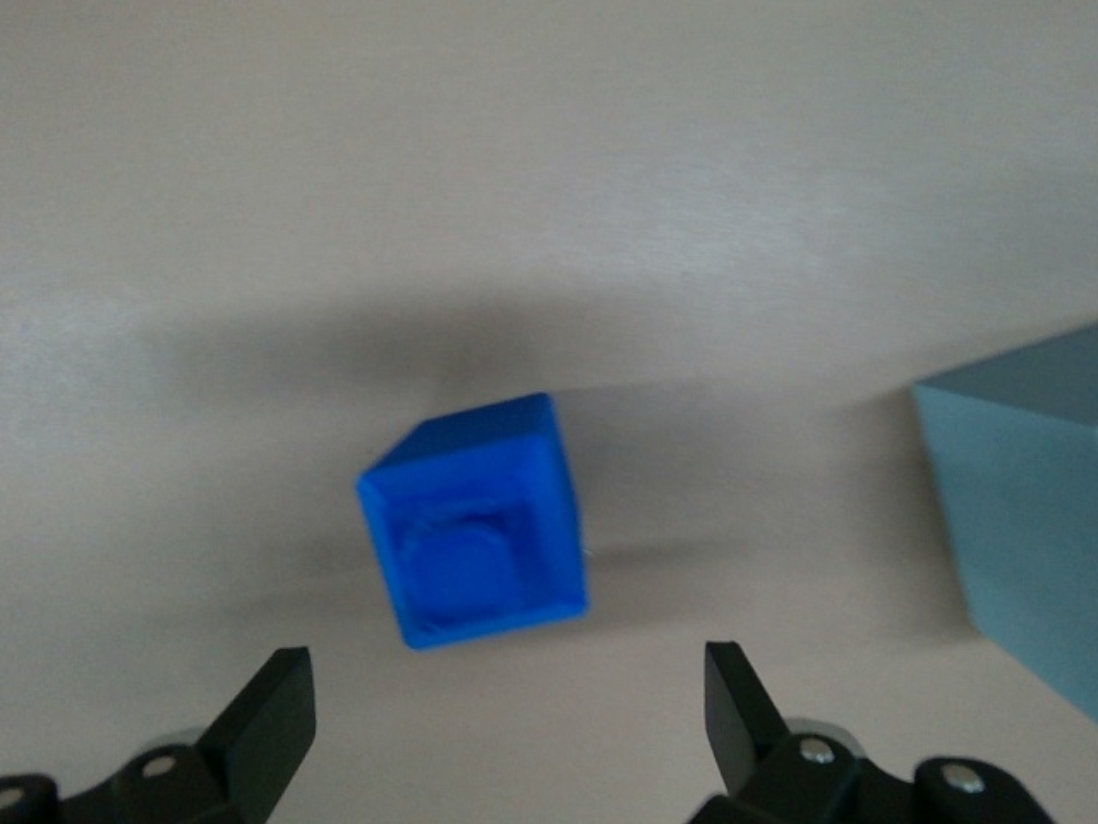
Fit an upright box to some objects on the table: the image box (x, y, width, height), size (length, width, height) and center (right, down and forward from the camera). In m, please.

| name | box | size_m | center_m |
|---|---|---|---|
| blue plastic cube | [357, 393, 230, 256] | [0.048, 0.047, 0.068] | [-0.016, 0.024, 0.185] |

